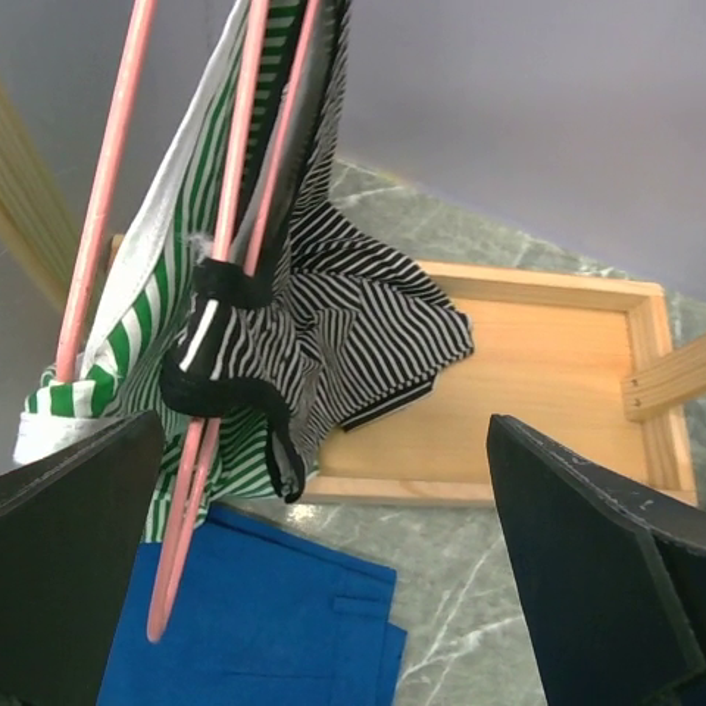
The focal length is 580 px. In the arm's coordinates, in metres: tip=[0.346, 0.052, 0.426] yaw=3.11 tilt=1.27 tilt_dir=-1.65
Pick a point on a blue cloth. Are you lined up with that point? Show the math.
Blue cloth: pixel (278, 621)
Going straight down, the gripper lands at: (271, 538)
Offset right in the image ≈ 0.009 m
Offset up in the image ≈ -0.067 m
Image right, in the arm's axes = (cos(yaw), sin(yaw)) = (cos(3.11), sin(3.11)) = (-1.000, 0.032)
Image up, in the arm's axes = (-sin(yaw), cos(yaw)) = (-0.032, -1.000)
Move = offset right × image right + offset up × image up = 0.009 × (-1.000, 0.032) + (-0.067) × (-0.032, -1.000) = (-0.007, 0.067) m
Target = tip + move = (0.346, 0.052) + (-0.007, 0.067) = (0.339, 0.119) m
Length of the move = √((-0.007)² + 0.067²) = 0.067 m
Lined up (within 0.02 m)? 0.067 ≥ 0.02, so no
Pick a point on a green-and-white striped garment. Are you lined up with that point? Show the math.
Green-and-white striped garment: pixel (118, 386)
Going straight down, the gripper lands at: (271, 538)
Offset right in the image ≈ -0.052 m
Offset up in the image ≈ 0.007 m
Image right, in the arm's axes = (cos(yaw), sin(yaw)) = (cos(3.11), sin(3.11)) = (-1.000, 0.032)
Image up, in the arm's axes = (-sin(yaw), cos(yaw)) = (-0.032, -1.000)
Move = offset right × image right + offset up × image up = -0.052 × (-1.000, 0.032) + 0.007 × (-0.032, -1.000) = (0.052, -0.009) m
Target = tip + move = (0.346, 0.052) + (0.052, -0.009) = (0.398, 0.043) m
Length of the move = √(0.052² + (-0.009)²) = 0.053 m
Lined up (within 0.02 m)? 0.053 ≥ 0.02, so no
